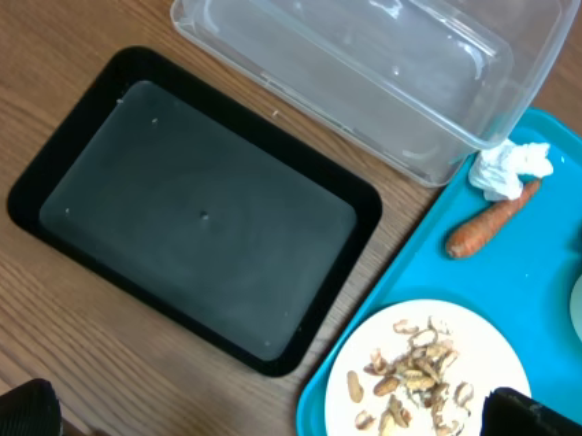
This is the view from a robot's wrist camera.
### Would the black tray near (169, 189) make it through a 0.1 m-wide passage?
no

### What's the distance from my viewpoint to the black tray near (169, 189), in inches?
15.7 in

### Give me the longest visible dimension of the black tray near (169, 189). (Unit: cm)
27.5 cm

